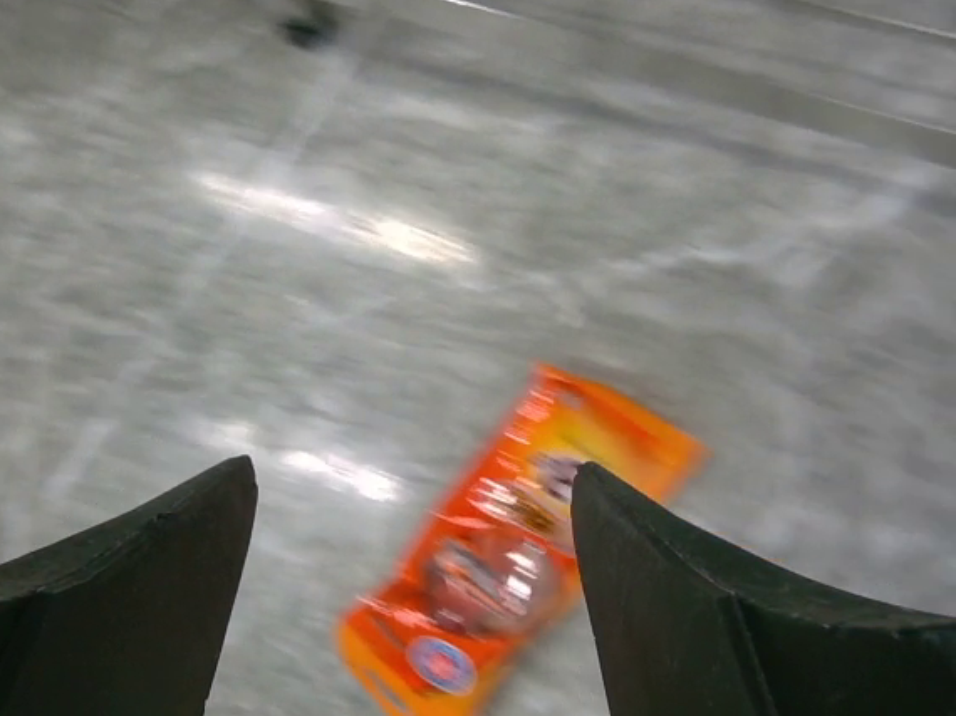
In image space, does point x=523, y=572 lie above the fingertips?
No.
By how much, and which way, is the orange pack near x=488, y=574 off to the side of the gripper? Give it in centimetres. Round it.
Approximately 3 cm to the right.
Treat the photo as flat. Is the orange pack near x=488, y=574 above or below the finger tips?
In the photo, the orange pack near x=488, y=574 is below the finger tips.
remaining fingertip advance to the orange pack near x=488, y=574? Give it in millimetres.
I'd say 38 mm.
